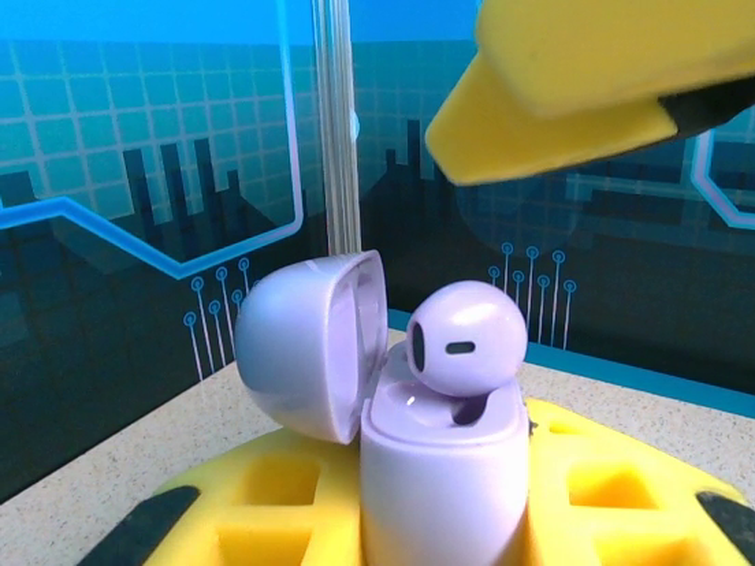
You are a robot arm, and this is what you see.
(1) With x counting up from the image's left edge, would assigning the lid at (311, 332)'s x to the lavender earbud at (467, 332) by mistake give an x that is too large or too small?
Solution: Too small.
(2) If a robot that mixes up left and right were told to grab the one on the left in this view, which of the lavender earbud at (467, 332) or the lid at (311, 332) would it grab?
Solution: The lavender earbud.
